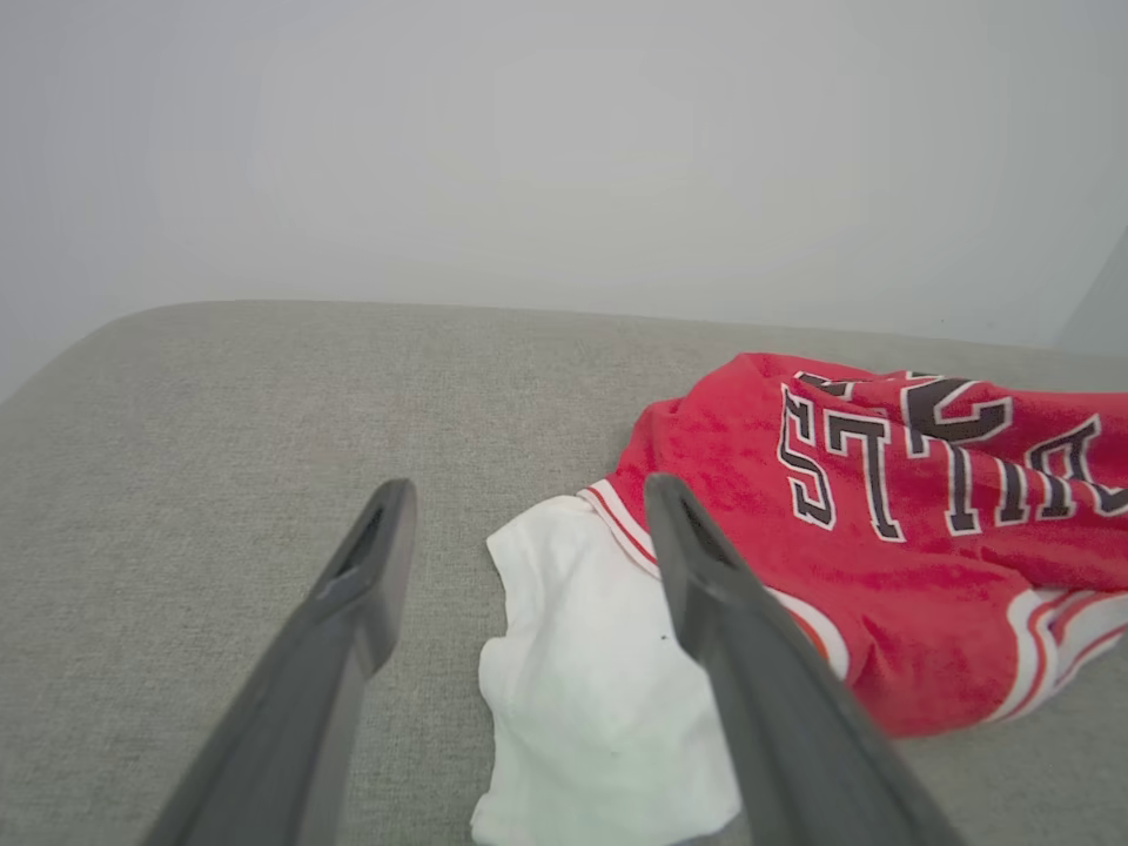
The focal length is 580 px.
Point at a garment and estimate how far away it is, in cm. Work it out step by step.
Location: (961, 518)
Endpoints: (773, 356), (914, 734)
Size in pixels = sqrt((914 - 773)**2 + (734 - 356)**2) = 403 px
Actual size ~ 17.8 cm
Depth = focal length * actual size / size in pixels = 580 * 17.8 / 403 = 25.6 cm
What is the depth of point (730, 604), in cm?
7.1
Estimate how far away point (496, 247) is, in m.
0.58
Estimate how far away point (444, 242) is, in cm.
57.0
